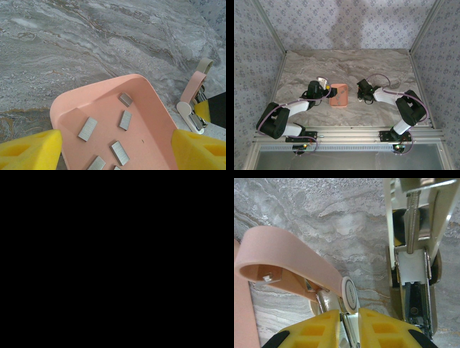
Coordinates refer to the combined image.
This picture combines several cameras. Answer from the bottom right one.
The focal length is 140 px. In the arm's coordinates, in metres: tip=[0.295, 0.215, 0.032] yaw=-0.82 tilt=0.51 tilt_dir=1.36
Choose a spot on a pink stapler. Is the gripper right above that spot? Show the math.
Pink stapler: pixel (287, 256)
Going straight down, the gripper lands at: (348, 315)
Offset right in the picture ≈ -0.007 m
Offset up in the picture ≈ 0.039 m
Picture right, in the arm's axes = (cos(yaw), sin(yaw)) = (cos(-0.82), sin(-0.82)) = (0.682, -0.731)
Picture up, in the arm's axes = (-sin(yaw), cos(yaw)) = (0.731, 0.682)
Move = offset right × picture right + offset up × picture up = -0.007 × (0.682, -0.731) + 0.039 × (0.731, 0.682) = (0.024, 0.032) m
Target = tip + move = (0.295, 0.215) + (0.024, 0.032) = (0.319, 0.247) m
Distance to move = √(0.024² + 0.032²) = 0.040 m
Lined up (within 0.02 m)? 0.040 ≥ 0.02, so no
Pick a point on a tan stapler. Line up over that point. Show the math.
Tan stapler: pixel (412, 267)
Going straight down, the gripper lands at: (348, 315)
Offset right in the picture ≈ 0.039 m
Offset up in the picture ≈ 0.033 m
Picture right, in the arm's axes = (cos(yaw), sin(yaw)) = (cos(-0.82), sin(-0.82)) = (0.682, -0.731)
Picture up, in the arm's axes = (-sin(yaw), cos(yaw)) = (0.731, 0.682)
Move = offset right × picture right + offset up × picture up = 0.039 × (0.682, -0.731) + 0.033 × (0.731, 0.682) = (0.051, -0.006) m
Target = tip + move = (0.295, 0.215) + (0.051, -0.006) = (0.346, 0.209) m
Distance to move = √(0.051² + (-0.006)²) = 0.051 m
Lined up already (within 0.02 m)? 0.051 ≥ 0.02, so no
